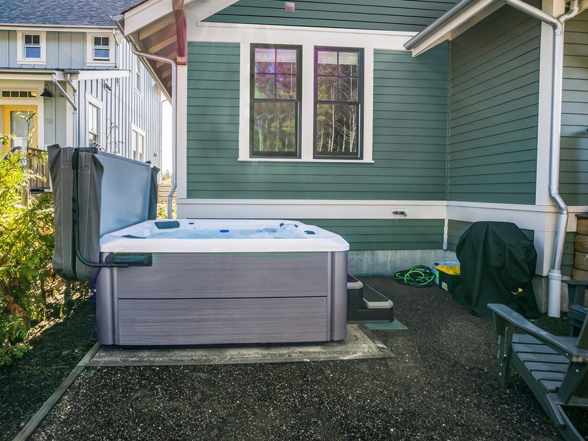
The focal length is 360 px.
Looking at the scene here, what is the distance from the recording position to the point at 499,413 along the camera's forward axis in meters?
1.91

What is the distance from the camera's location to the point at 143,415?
1691 mm

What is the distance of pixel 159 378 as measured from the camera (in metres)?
2.03

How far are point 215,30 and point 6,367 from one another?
390 centimetres

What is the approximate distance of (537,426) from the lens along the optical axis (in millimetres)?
1827

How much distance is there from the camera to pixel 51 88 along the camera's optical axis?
262 inches

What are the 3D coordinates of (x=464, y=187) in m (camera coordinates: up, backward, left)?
(0.40, -4.49, -1.98)

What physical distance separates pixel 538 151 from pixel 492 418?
253 cm

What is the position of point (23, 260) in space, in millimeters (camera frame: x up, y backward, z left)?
(-262, -2181, 1760)

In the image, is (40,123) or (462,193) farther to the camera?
(40,123)

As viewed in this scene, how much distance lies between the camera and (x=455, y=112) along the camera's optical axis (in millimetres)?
4599

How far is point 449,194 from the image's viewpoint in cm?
476

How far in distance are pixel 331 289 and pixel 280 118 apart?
2668 millimetres

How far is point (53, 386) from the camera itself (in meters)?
1.90

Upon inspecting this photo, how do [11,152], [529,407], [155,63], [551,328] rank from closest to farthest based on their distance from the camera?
1. [529,407]
2. [11,152]
3. [551,328]
4. [155,63]

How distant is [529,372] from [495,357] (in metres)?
0.70

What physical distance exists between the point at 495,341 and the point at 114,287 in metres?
2.68

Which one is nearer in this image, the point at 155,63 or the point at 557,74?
the point at 557,74

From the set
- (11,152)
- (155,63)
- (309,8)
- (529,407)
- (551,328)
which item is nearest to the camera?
(529,407)

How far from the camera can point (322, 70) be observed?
4495 mm

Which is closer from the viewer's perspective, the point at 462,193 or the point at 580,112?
the point at 580,112

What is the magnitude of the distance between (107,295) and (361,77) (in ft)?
12.5

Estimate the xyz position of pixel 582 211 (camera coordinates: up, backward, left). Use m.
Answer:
(0.09, -3.48, -2.53)
